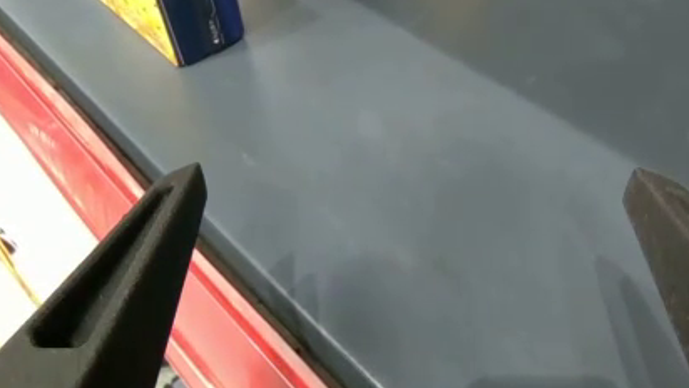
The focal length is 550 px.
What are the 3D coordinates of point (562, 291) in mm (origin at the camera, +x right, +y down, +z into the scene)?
(78, 35, 189)

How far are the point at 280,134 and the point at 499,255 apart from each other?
11.1 centimetres

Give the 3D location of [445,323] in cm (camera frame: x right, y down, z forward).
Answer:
(3.4, 4.4, 18.3)

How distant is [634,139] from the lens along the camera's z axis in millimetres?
242

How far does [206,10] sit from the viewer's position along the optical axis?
278mm

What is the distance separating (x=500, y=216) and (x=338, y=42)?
0.140 meters

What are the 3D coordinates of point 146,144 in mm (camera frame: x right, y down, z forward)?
(-87, -22, 248)

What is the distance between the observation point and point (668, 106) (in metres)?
0.258

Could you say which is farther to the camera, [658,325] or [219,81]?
[219,81]

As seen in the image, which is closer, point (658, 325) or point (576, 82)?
point (658, 325)

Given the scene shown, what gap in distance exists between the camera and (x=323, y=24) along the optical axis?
0.310 meters

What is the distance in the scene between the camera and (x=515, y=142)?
24.1 cm

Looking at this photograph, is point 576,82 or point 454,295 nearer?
point 454,295

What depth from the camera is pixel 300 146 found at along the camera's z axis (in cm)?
24.4

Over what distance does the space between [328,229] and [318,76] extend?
9.8 cm

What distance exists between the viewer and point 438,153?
23.8 cm

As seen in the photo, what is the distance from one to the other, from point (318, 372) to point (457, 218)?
8.0cm

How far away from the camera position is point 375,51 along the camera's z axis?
29.1cm

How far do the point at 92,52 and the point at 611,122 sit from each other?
0.265 m

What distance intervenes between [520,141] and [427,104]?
0.157 ft

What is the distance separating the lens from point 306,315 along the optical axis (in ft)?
0.614
